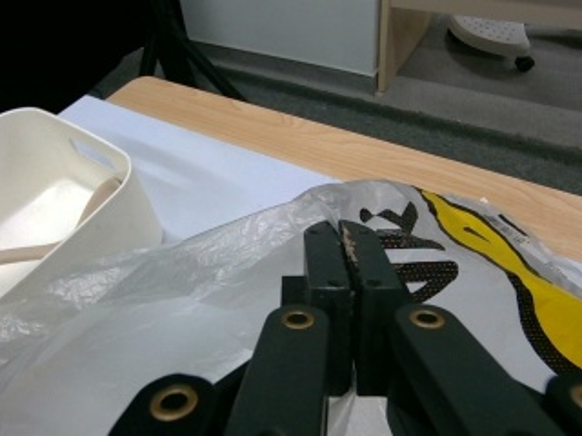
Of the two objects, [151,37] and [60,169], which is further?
[151,37]

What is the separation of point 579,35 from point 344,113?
1.032m

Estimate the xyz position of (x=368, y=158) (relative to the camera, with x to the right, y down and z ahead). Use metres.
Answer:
(0.088, -0.067, 0.446)

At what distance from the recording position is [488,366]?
0.187 ft

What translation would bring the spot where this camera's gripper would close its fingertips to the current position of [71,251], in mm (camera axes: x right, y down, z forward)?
(-164, 15, 166)

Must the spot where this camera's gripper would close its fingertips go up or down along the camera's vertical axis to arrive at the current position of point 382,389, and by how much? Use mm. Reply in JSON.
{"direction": "down", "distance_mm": 25}

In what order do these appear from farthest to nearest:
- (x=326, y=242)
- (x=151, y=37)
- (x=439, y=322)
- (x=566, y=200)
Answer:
(x=151, y=37)
(x=566, y=200)
(x=326, y=242)
(x=439, y=322)

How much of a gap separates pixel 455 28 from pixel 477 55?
139 millimetres

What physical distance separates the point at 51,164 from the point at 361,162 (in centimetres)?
33.8

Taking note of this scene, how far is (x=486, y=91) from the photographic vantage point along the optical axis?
1.410m

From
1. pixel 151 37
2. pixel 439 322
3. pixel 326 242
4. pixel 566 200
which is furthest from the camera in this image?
pixel 151 37

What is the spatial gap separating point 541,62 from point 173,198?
5.295ft

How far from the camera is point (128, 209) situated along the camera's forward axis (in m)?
0.310

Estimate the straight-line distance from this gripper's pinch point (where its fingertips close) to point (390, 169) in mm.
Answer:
339

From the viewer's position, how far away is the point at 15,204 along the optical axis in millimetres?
422

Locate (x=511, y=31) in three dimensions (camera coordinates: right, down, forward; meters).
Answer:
(0.825, -0.696, 1.450)

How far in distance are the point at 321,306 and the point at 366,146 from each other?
0.402 metres

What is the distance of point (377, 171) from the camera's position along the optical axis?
0.431 meters

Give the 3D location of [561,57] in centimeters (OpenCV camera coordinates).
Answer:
(103.5, -61.7, 148.6)

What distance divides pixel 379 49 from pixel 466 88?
36.1 centimetres

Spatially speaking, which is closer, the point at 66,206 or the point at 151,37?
the point at 66,206

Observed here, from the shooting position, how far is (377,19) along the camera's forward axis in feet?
4.258

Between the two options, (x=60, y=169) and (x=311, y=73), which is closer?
(x=60, y=169)

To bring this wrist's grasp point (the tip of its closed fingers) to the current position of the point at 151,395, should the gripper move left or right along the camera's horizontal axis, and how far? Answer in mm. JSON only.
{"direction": "left", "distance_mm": 31}

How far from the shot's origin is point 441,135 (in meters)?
1.300

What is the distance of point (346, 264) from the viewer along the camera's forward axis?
0.293ft

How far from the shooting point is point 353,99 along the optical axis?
4.867ft
